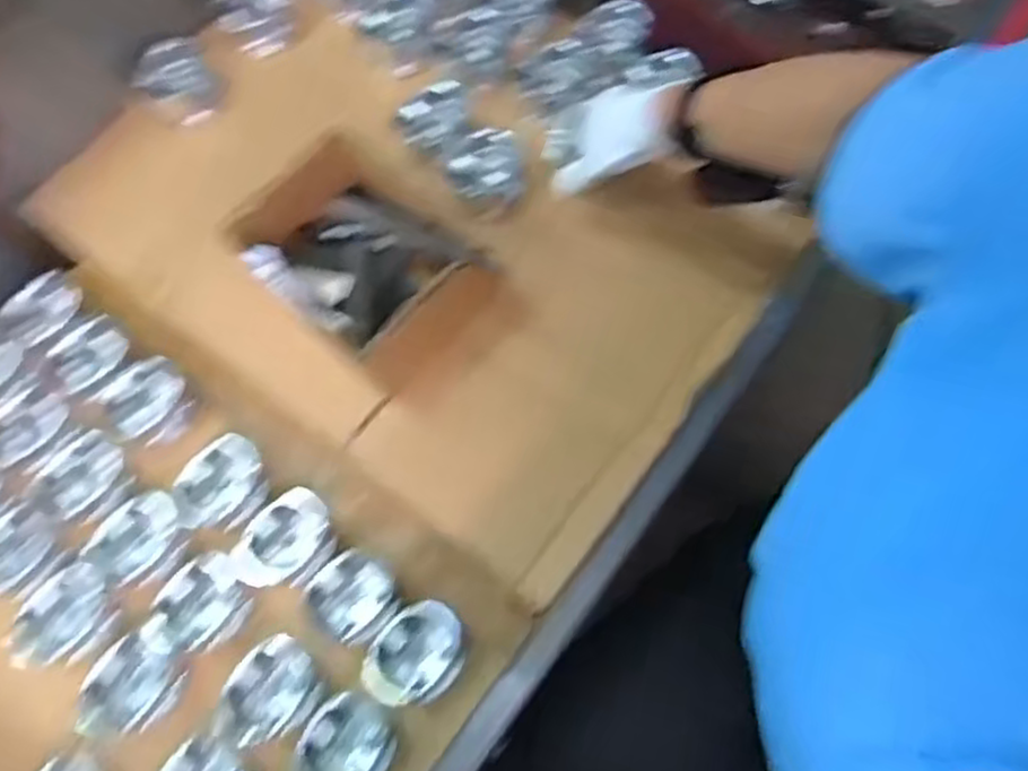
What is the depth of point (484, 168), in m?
0.780
